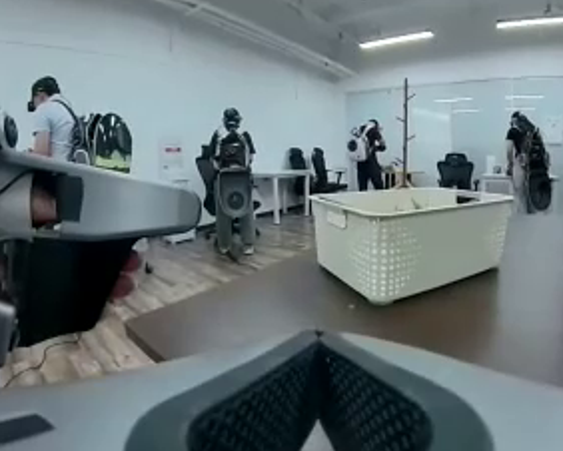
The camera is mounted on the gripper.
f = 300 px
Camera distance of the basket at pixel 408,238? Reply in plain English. Looks like 0.41 m.
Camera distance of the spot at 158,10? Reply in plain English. Looks like 3.17 m.
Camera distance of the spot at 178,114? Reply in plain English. Looks like 3.64 m.
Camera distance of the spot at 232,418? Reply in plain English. Looks like 0.07 m.
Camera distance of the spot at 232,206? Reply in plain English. Looks like 3.06 m.
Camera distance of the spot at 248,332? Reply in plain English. Looks like 0.40 m.
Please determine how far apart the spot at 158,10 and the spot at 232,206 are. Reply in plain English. Straight line: 2.70 m.
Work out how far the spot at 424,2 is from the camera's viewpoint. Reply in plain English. Estimated at 3.66 m.
